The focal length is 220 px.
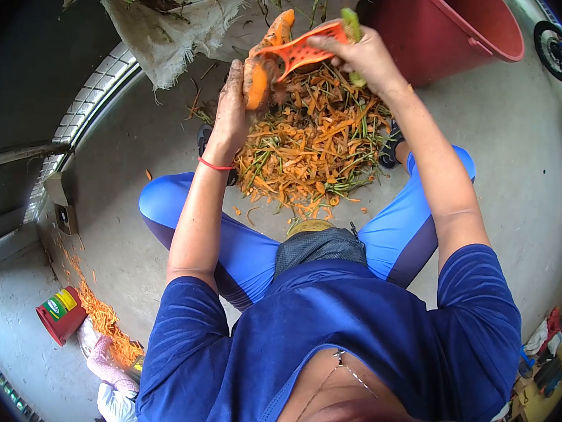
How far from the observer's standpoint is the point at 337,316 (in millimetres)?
216

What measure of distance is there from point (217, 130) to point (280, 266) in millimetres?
298

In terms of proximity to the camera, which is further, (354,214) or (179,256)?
(354,214)

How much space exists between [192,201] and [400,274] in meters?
0.41

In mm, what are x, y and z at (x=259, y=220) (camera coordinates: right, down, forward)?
(-85, 37, 874)

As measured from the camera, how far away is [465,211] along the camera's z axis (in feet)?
0.74

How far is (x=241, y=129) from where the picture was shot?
0.29 meters

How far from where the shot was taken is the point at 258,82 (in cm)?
25.8

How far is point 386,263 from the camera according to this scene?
390 millimetres

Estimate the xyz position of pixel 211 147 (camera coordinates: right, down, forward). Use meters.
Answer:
(-0.097, -0.089, 0.284)

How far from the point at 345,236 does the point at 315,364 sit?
0.926ft

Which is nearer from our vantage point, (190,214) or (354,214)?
(190,214)

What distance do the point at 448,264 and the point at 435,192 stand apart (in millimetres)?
109

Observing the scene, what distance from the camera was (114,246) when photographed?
0.99 m

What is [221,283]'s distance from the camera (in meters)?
0.42

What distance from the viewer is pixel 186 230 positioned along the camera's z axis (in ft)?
0.98

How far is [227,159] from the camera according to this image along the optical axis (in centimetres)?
30.2

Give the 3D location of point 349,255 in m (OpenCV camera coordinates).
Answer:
(0.138, 0.090, 0.414)

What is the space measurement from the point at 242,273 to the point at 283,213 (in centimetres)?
46.2

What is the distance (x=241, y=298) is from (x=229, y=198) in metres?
0.51
